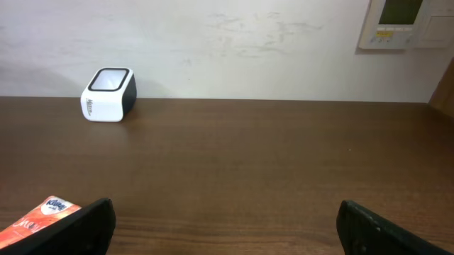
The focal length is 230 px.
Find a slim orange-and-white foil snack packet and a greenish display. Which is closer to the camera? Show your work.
Slim orange-and-white foil snack packet: pixel (55, 208), depth ≈ 26.7 cm
Greenish display: pixel (401, 10), depth ≈ 52.8 cm
Comparison: 26.7 < 52.8
Closer: slim orange-and-white foil snack packet
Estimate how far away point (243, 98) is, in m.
0.641
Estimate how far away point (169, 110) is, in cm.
56.8
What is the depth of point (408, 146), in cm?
44.5
